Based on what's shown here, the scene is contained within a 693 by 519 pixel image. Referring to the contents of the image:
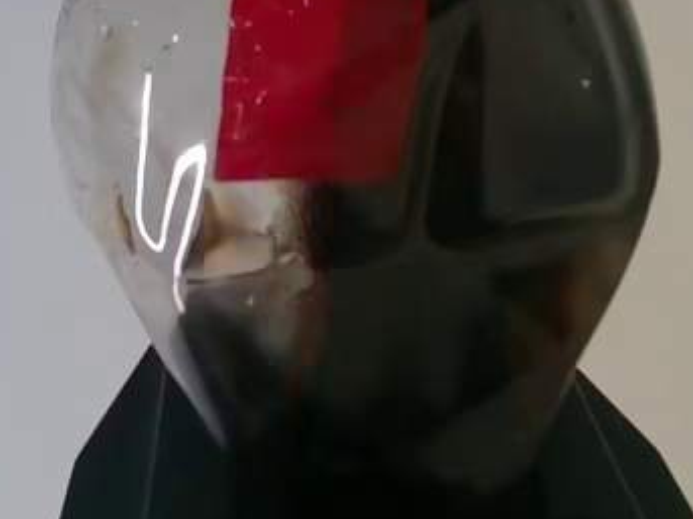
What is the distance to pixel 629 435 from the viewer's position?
76mm

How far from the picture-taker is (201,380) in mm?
66

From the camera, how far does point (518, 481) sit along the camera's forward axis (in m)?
0.073

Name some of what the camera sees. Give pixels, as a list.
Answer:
- dark brown drink [512,124]

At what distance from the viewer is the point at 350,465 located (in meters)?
0.066

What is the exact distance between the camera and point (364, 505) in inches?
2.66
